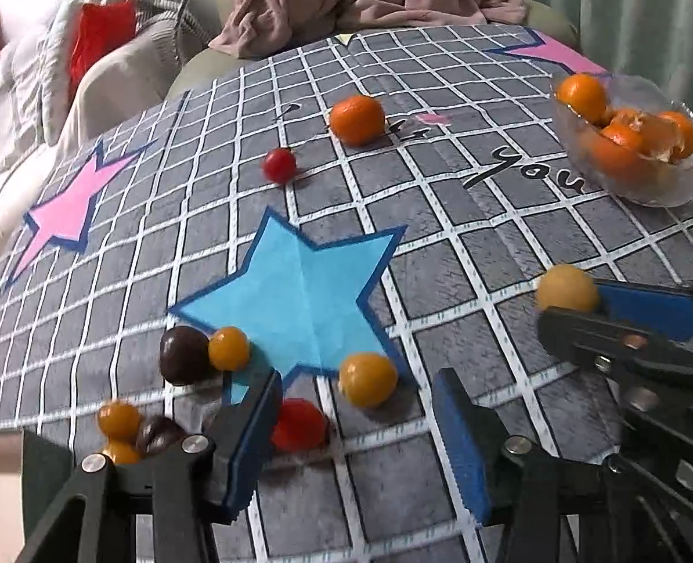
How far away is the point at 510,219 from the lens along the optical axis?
0.174 m

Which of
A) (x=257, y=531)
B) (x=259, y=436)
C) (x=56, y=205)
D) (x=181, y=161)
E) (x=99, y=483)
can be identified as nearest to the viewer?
(x=99, y=483)

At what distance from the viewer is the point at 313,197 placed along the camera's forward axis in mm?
213

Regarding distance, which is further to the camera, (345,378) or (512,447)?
(345,378)

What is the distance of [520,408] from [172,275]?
197 mm

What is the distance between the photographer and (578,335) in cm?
9.6

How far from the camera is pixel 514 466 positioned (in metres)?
0.065

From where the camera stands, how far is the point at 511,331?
13.9cm

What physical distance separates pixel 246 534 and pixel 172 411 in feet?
0.222

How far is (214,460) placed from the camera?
0.223ft

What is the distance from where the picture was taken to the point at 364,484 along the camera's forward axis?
0.382ft

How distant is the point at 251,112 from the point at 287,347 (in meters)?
0.251

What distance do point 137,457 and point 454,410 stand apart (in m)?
0.133

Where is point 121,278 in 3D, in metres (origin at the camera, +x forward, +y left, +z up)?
(0.208, 0.152, 0.002)

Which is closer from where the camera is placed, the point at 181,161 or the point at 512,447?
the point at 512,447

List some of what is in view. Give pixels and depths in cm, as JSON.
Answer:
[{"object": "red tomato", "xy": [297, 425], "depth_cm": 11.8}]

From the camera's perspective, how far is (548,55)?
300mm

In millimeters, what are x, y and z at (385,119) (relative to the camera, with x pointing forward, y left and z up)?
(229, -26, 112)
